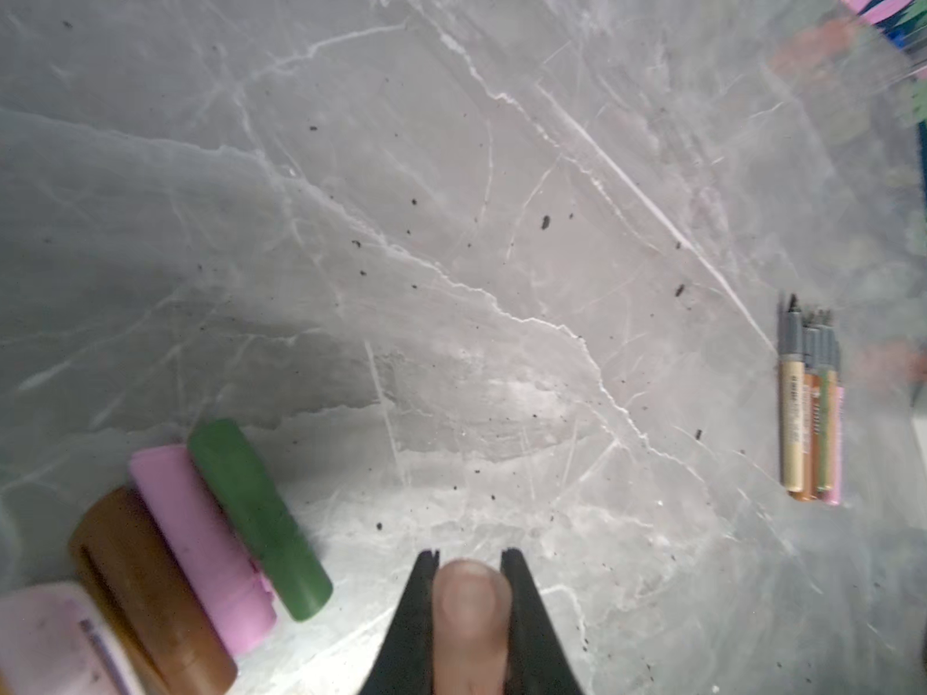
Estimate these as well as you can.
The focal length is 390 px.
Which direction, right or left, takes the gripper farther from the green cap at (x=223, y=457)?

right

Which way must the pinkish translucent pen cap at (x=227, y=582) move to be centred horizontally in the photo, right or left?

right

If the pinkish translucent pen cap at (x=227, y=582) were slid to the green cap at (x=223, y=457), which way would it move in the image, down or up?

up

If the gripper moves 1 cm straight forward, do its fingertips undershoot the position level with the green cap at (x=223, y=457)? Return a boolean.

True

